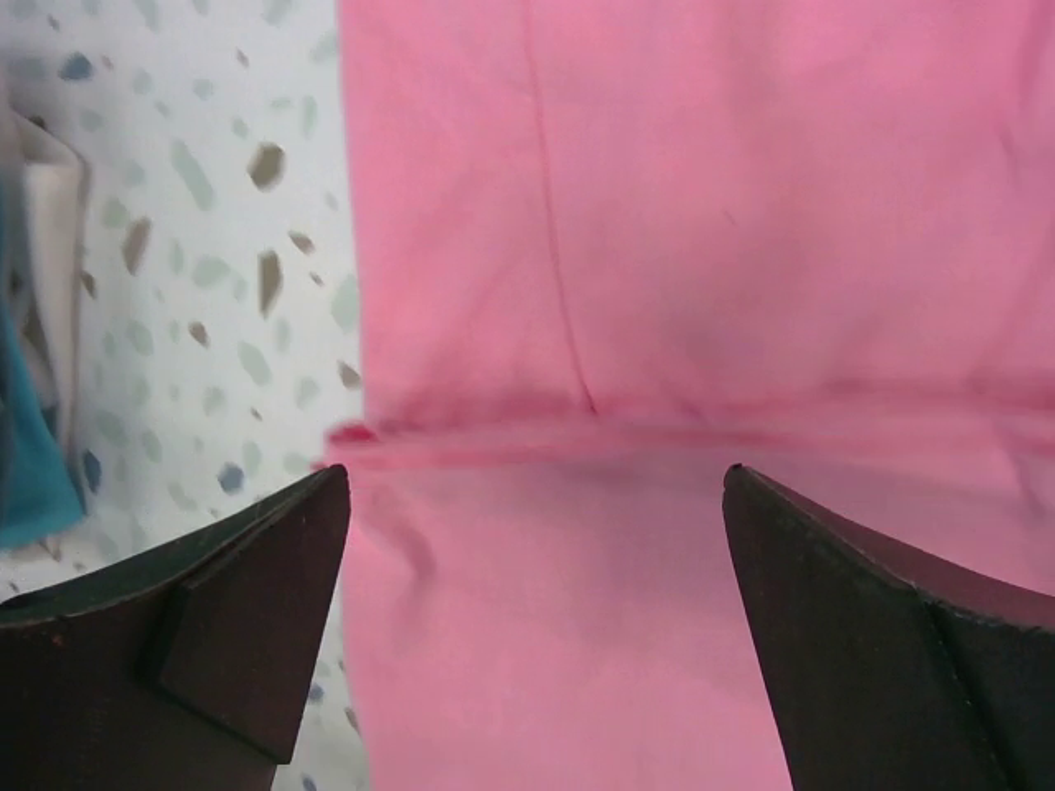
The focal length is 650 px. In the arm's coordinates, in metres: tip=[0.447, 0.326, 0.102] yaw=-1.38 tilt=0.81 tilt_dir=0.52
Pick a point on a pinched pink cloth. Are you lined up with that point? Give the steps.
Pinched pink cloth: pixel (679, 239)
Spot straight below the gripper: (612, 431)
Offset right in the picture ≈ 0.023 m
Offset up in the picture ≈ 0.064 m
Picture right, in the arm's axes = (cos(yaw), sin(yaw)) = (cos(-1.38), sin(-1.38)) = (0.190, -0.982)
Picture up, in the arm's axes = (-sin(yaw), cos(yaw)) = (0.982, 0.190)
Move = offset right × picture right + offset up × picture up = 0.023 × (0.190, -0.982) + 0.064 × (0.982, 0.190) = (0.067, -0.010) m
Goal = tip + move = (0.447, 0.326) + (0.067, -0.010) = (0.514, 0.316) m
Distance to move = √(0.067² + (-0.010)²) = 0.068 m
Lined up (within 0.02 m)? 0.068 ≥ 0.02, so no
